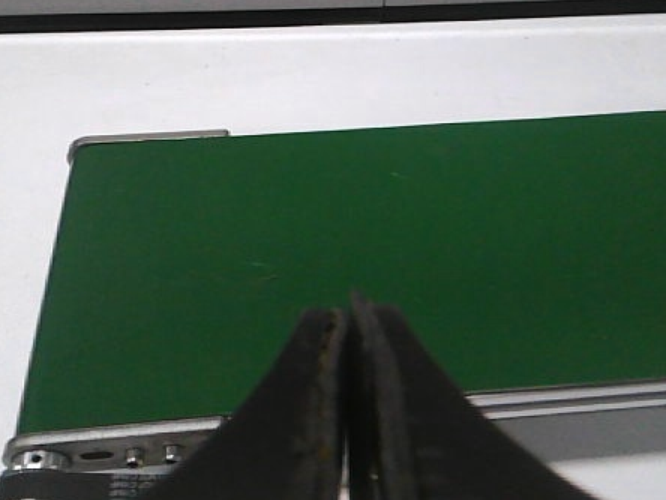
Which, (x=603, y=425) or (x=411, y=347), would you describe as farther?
(x=603, y=425)

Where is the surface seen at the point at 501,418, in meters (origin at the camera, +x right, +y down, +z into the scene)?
(0.066, 0.065, 0.295)

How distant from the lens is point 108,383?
29.0 centimetres

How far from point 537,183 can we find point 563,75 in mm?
189

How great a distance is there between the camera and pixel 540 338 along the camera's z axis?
301 millimetres

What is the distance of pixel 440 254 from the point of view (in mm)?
327

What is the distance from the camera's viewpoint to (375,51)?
1.715ft

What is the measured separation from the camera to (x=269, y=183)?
0.354m

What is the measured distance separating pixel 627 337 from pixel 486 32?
12.15 inches

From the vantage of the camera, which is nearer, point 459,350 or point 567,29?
point 459,350

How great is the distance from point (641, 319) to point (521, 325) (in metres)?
0.050

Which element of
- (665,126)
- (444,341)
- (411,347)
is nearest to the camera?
(411,347)

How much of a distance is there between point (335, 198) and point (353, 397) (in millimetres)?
240

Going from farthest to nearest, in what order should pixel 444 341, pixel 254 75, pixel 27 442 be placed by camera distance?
1. pixel 254 75
2. pixel 444 341
3. pixel 27 442

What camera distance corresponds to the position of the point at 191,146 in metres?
0.368

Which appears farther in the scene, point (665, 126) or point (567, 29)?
point (567, 29)

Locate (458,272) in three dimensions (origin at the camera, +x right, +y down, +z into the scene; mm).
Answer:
(55, 10, 322)

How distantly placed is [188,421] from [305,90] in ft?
0.914

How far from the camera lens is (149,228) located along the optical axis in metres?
0.337

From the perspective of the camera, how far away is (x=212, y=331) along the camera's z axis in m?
0.304

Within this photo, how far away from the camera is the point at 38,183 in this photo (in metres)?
0.442

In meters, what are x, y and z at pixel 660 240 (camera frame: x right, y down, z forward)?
(0.147, -0.004, 0.331)

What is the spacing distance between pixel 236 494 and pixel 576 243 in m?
0.288
